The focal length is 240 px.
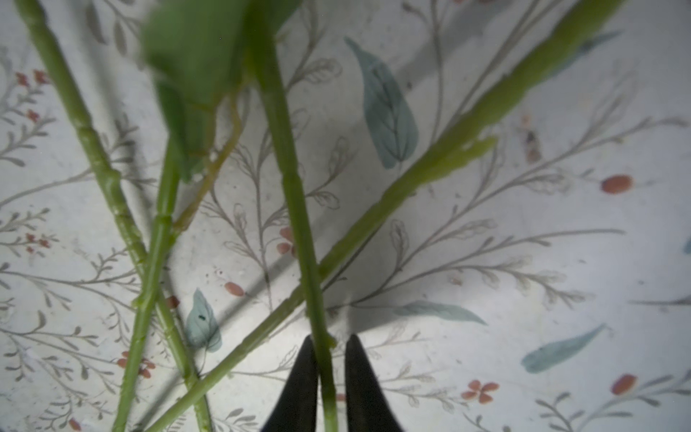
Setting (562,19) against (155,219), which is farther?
(155,219)

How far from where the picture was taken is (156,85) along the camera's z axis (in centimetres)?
7.3

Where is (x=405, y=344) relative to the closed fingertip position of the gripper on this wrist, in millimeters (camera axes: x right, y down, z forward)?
(31, 2, 6)

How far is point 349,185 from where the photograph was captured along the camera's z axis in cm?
7.9

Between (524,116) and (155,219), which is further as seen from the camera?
(155,219)

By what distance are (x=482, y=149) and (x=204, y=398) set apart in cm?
16.4

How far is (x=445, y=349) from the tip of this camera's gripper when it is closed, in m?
0.048

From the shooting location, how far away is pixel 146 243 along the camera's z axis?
0.311 feet

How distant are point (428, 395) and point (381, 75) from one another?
4.93 inches

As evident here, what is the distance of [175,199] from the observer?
8.6 centimetres

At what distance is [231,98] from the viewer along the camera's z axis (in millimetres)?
73

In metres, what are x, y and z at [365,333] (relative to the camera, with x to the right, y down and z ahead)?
(0.014, 0.048, 0.100)

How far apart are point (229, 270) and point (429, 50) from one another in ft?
0.315

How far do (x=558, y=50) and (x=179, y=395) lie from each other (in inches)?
7.88

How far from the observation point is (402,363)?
104 millimetres

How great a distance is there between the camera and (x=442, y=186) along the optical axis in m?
0.076

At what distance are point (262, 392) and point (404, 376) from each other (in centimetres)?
7.0

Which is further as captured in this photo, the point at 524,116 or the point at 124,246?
the point at 124,246

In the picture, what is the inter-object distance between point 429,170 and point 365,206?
23mm

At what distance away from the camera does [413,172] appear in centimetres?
7.6

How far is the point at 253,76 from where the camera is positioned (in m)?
0.070

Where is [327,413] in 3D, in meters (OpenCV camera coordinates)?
(-0.002, 0.082, 0.104)

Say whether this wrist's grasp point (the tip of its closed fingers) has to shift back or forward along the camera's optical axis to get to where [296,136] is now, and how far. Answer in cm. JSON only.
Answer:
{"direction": "back", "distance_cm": 2.0}

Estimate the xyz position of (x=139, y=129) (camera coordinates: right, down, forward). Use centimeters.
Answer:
(-6.3, -2.5, 7.9)

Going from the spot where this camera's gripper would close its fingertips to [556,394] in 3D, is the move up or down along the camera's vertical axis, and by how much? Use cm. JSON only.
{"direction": "down", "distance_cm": 2.3}
